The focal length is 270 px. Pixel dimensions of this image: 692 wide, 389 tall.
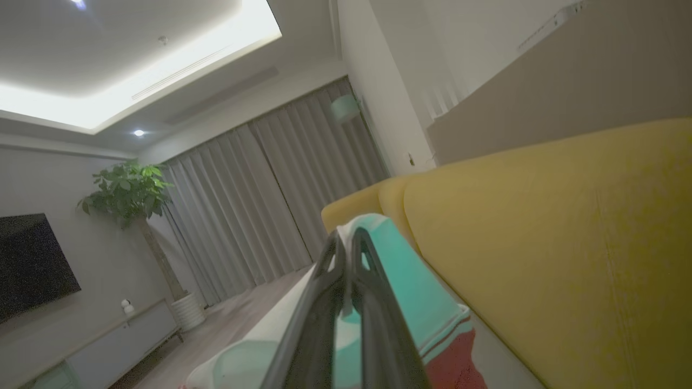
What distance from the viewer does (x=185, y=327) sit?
296.5cm

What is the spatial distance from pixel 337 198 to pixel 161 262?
2.22 m

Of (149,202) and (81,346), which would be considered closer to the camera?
(81,346)

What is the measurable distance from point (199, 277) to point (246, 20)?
3.23 meters

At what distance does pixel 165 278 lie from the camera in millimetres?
3228

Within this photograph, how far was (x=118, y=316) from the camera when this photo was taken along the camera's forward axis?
8.145 feet

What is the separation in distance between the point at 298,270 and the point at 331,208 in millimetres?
1264

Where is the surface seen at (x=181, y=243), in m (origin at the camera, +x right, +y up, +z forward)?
(-2.329, -0.396, 3.726)

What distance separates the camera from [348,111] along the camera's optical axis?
296.6 centimetres

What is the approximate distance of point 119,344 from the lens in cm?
202.4

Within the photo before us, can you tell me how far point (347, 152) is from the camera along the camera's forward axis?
3.59 m

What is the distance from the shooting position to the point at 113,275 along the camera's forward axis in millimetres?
2613

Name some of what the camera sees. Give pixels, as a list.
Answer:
- pale sleeve (421, 303)

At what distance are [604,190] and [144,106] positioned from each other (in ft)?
11.83

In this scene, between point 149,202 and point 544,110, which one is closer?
point 544,110

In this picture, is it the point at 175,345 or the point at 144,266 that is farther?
the point at 144,266

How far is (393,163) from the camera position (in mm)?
2862

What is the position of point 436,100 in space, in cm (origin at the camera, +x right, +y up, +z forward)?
(50.3, 64.8, 148.3)
